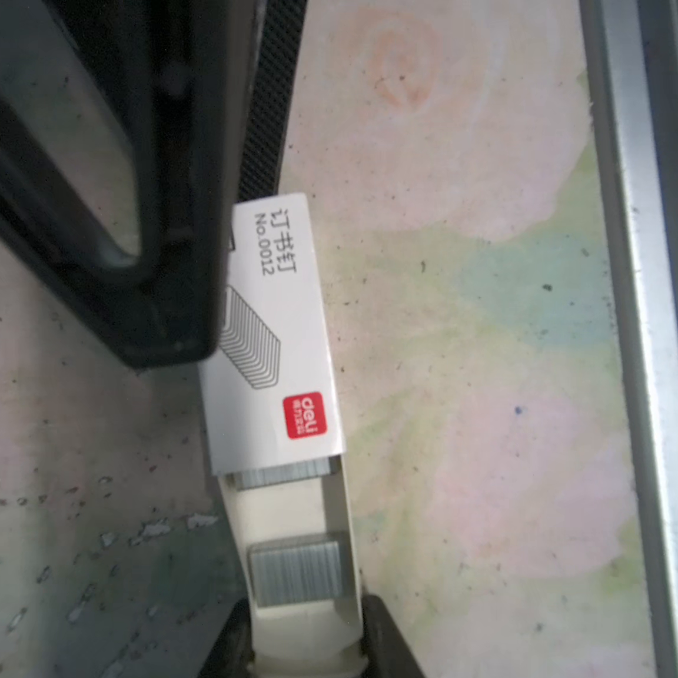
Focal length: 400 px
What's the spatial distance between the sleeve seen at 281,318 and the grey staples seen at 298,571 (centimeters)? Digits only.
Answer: 5.2
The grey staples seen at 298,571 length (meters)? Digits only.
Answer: 0.023
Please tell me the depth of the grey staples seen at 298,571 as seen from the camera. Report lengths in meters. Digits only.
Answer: 0.088
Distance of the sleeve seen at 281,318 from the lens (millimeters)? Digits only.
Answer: 85
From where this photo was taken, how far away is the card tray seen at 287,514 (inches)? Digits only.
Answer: 3.6
